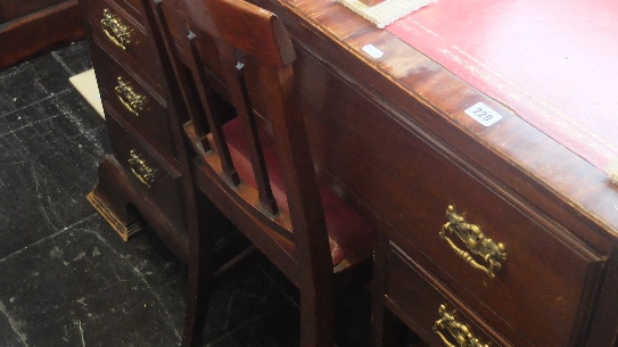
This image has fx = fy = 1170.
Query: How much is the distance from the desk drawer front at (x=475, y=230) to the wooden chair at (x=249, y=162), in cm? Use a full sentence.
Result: A string stretched from the desk drawer front at (x=475, y=230) to the wooden chair at (x=249, y=162) would measure 44.0 cm.
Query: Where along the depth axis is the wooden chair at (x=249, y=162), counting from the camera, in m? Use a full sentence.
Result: Measured from the camera, the wooden chair at (x=249, y=162) is 1.647 m away.
